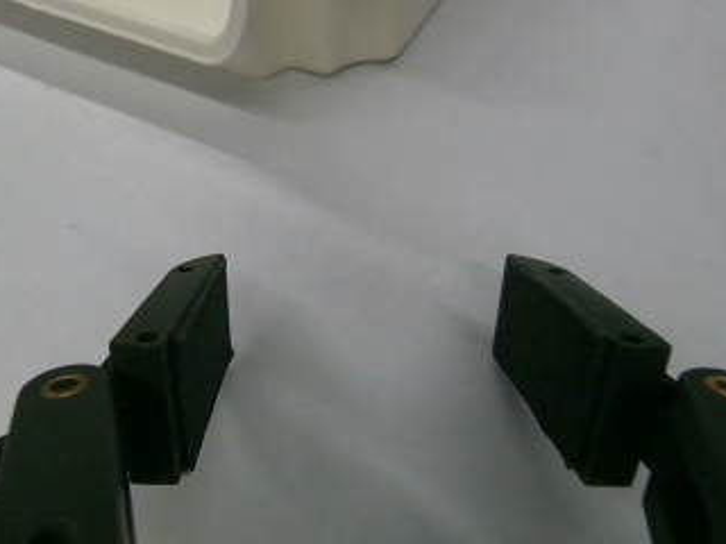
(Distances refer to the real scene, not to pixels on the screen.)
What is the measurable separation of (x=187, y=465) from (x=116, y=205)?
0.086 metres

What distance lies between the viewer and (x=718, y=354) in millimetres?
111

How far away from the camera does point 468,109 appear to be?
0.148m

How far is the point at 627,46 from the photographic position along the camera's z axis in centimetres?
16.5

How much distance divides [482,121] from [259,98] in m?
0.067

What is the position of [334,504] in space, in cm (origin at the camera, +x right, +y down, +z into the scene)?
(-0.5, 4.4, 9.2)

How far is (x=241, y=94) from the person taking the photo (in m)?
0.151

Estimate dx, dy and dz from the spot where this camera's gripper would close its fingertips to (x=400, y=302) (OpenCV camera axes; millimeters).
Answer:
(9, -1, 3)

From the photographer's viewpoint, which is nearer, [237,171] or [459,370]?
[459,370]

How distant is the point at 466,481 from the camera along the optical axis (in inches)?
3.76

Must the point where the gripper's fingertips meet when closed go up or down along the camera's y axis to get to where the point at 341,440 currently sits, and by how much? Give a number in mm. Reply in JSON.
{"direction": "down", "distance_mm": 25}

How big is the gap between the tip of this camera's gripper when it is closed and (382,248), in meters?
0.018

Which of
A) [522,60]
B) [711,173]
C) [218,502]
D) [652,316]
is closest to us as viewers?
[218,502]

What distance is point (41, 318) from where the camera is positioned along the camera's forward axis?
110 millimetres

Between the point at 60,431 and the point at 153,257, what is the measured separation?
72 mm

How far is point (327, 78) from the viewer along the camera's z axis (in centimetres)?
15.5

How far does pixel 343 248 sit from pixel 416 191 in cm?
2.6

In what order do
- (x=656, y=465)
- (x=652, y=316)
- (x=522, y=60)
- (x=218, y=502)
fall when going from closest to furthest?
(x=656, y=465) → (x=218, y=502) → (x=652, y=316) → (x=522, y=60)

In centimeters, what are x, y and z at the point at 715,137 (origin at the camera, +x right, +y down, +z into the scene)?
(9.7, -3.7, 14.4)

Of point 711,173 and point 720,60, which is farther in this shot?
point 720,60

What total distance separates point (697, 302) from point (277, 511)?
0.335 feet

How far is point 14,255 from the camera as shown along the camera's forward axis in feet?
0.390

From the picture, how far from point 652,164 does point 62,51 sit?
0.189 meters

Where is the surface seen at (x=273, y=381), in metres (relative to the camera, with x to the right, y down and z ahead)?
(-0.019, 0.024, 0.104)

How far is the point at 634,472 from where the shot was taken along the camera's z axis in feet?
0.228

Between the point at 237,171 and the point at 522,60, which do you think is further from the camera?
the point at 522,60

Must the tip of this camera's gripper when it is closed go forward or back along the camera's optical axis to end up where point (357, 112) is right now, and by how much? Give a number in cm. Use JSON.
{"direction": "forward", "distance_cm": 3.5}
